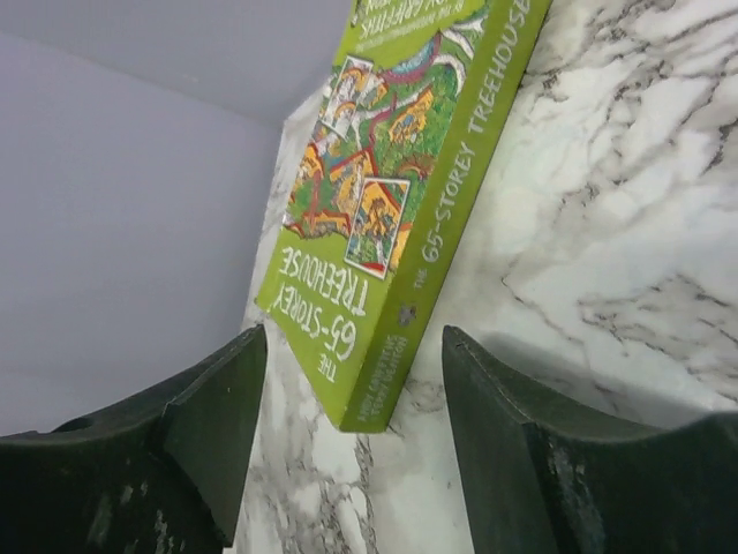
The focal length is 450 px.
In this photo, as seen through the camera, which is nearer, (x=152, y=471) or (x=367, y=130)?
(x=152, y=471)

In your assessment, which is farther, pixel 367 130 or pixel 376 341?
pixel 367 130

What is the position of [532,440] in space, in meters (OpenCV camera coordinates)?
(0.023, 0.023, 0.065)

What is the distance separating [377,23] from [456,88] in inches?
3.68

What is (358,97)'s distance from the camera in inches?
8.83

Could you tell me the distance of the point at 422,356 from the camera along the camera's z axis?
7.11 inches

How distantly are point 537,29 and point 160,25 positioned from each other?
321 millimetres

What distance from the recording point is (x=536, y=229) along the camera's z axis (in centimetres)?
14.2

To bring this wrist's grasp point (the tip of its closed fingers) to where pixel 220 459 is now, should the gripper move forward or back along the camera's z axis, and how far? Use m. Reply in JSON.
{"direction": "back", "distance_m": 0.049}

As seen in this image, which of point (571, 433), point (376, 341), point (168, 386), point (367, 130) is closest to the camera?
point (571, 433)

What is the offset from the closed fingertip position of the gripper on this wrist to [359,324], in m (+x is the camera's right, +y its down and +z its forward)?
(0.000, -0.002, 0.033)

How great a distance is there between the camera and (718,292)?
0.094m

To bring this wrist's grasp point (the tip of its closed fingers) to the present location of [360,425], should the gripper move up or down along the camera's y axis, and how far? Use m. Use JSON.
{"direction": "down", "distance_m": 0.040}

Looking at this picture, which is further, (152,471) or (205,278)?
(205,278)

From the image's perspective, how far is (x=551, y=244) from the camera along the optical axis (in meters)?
0.135

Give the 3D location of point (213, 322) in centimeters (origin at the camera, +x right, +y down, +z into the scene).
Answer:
(-17.5, 4.6, 49.8)

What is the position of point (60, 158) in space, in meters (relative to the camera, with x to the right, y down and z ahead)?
(-0.303, -0.118, 0.433)

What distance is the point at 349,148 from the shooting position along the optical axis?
0.221 m

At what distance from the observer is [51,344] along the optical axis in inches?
17.01

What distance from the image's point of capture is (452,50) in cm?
16.1

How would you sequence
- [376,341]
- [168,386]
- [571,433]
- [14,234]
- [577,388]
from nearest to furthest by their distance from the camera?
[571,433], [168,386], [577,388], [376,341], [14,234]

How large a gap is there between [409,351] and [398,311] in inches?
0.76

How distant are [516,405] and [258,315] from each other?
358 mm

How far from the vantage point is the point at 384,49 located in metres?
0.209

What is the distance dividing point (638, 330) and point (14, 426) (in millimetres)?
524

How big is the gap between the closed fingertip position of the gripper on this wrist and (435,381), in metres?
0.041
